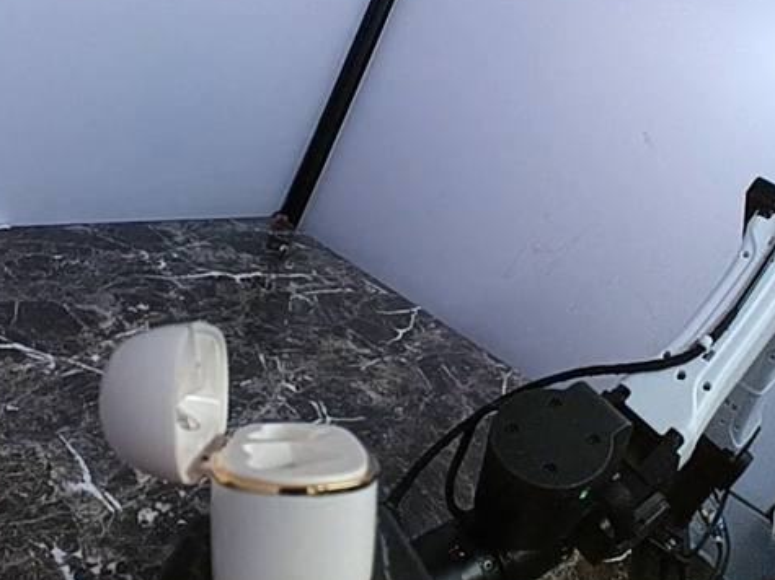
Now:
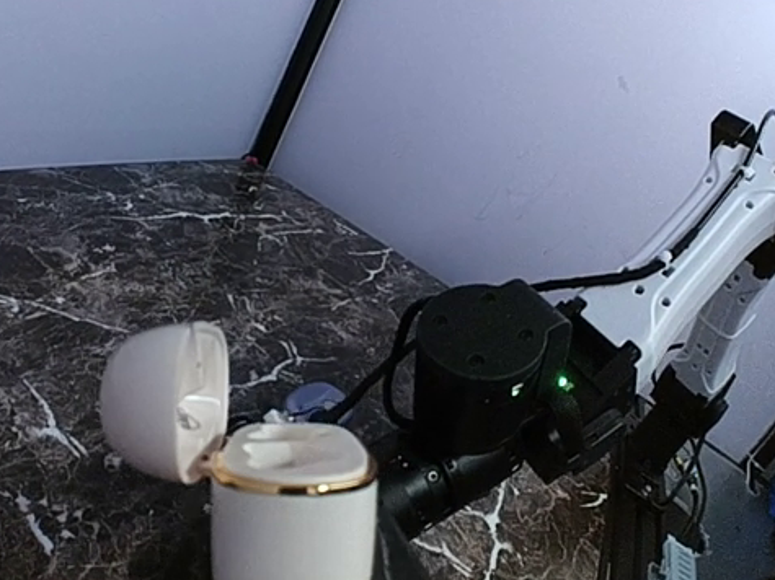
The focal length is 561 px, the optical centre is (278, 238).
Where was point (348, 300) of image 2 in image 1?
[377, 360]
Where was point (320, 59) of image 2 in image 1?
[350, 118]
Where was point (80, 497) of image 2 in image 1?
[114, 551]
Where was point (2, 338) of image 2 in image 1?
[39, 393]
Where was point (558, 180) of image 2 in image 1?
[584, 236]
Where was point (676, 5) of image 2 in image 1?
[698, 58]
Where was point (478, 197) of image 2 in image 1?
[506, 255]
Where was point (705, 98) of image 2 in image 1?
[728, 150]
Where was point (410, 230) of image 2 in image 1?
[438, 288]
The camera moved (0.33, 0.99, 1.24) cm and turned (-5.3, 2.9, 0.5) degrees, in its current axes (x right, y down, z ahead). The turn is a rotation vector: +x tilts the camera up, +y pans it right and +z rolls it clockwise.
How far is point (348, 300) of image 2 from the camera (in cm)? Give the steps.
In image 1: (377, 360)
Lens distortion: small
Without the rotation = (377, 360) rotated by (5.3, -2.9, -0.5) degrees = (347, 305)
Disparity in y = 305 − 300 = 5 px, too small to triangulate
Estimated depth ≈ 63.1 cm
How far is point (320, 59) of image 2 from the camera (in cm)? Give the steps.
In image 1: (350, 118)
Lens distortion: small
Without the rotation = (350, 118) rotated by (5.3, -2.9, -0.5) degrees = (321, 63)
Disparity in y = 63 − 59 = 4 px, too small to triangulate
Estimated depth ≈ 95.9 cm
